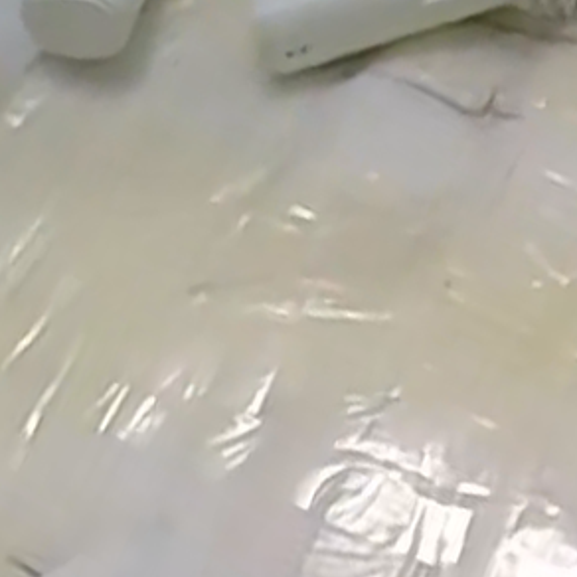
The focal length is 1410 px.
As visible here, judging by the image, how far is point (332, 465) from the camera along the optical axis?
0.354 metres

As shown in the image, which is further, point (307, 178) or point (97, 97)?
point (97, 97)

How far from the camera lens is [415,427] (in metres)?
0.356

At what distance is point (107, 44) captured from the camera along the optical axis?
0.461 meters

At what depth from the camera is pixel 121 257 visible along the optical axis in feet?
1.365

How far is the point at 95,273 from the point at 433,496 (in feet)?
0.418

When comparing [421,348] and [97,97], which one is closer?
[421,348]

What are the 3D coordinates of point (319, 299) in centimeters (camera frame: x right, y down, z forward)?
(0.9, 0.3, 39.1)

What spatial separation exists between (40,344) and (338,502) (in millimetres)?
103

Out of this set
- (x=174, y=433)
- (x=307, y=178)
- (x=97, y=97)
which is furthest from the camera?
(x=97, y=97)

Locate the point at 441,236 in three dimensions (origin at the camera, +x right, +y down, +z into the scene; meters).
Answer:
(0.043, -0.015, 0.399)

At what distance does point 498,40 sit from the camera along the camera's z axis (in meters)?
0.441

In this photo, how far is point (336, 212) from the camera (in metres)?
0.411

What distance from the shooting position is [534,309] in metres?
0.378

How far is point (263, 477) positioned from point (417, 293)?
67 mm

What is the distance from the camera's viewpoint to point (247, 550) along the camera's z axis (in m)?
0.346

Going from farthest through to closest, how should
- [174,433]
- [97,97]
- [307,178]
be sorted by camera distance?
1. [97,97]
2. [307,178]
3. [174,433]

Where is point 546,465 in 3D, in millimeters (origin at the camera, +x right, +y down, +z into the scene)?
(63, 43, 347)

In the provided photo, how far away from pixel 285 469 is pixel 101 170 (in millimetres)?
131

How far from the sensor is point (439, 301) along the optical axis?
1.257ft
